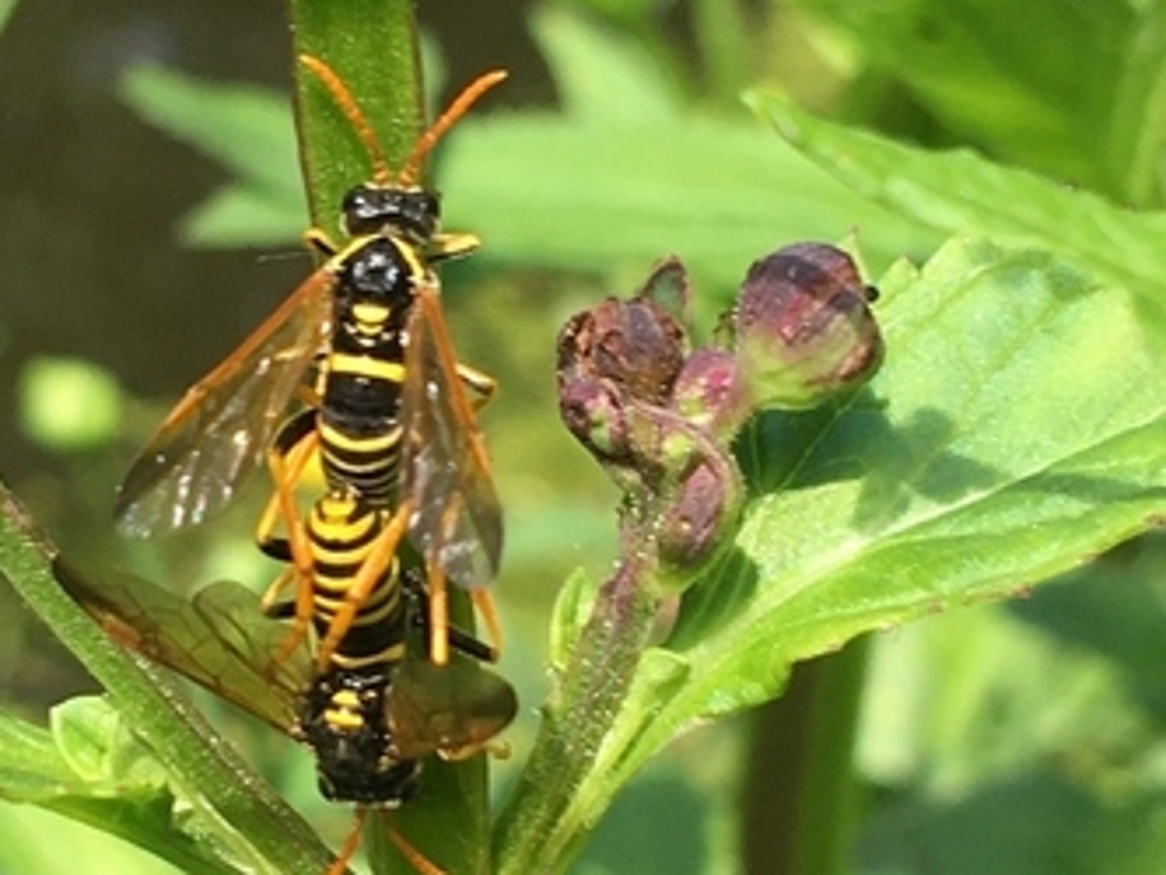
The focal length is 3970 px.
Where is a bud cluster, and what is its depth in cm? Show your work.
Location: (709, 390)
Edge pixels: (614, 474), (849, 257)
Span in the image = √((849 - 614)² + (474 - 257)²) = 320 px
True span ≈ 1.0 cm
Depth = focal length · true span / span in the image = 3970 · 1.0 / 320 = 12.4 cm
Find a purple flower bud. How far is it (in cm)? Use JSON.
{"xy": [803, 327], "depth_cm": 12.8}
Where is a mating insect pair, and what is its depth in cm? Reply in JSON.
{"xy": [362, 516], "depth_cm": 13.5}
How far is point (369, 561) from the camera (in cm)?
13.4
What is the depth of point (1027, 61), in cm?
17.5
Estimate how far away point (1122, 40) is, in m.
0.174
